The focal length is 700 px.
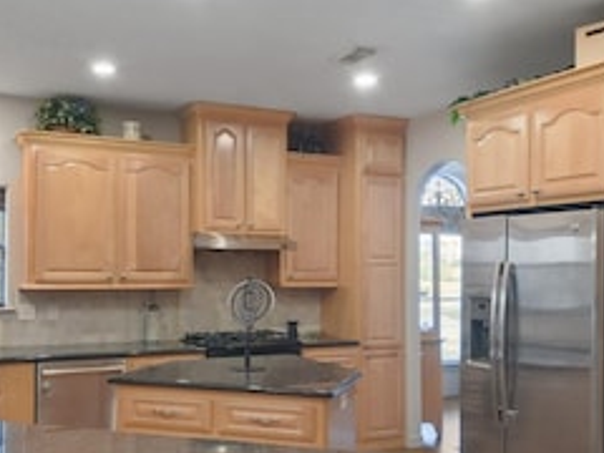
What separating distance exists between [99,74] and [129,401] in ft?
6.90

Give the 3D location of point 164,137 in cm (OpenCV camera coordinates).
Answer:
(-105, -66, 526)

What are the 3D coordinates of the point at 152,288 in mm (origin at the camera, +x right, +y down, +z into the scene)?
(-1076, 449, 4860)

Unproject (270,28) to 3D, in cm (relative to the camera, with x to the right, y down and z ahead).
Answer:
(-17, -97, 353)

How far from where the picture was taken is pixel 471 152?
3.81m

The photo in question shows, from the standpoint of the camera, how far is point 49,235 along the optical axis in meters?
4.51

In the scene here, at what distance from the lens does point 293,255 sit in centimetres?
541

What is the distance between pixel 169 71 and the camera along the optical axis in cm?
425

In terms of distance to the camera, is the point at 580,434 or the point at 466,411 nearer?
the point at 580,434

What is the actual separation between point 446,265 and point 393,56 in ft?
13.2

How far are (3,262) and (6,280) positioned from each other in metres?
0.12

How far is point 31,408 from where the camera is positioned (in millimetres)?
4123

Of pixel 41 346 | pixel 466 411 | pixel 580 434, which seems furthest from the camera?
pixel 41 346

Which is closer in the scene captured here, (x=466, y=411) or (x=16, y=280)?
(x=466, y=411)

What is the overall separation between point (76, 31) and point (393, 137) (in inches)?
114

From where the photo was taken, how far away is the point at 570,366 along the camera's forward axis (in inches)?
124

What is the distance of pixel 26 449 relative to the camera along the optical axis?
2061 mm

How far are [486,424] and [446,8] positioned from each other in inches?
80.8

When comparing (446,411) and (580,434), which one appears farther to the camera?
(446,411)

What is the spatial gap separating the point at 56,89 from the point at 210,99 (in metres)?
1.04

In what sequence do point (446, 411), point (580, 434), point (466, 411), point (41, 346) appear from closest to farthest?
point (580, 434) < point (466, 411) < point (41, 346) < point (446, 411)

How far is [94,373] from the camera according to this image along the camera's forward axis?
4279 mm

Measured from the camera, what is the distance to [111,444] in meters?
2.15
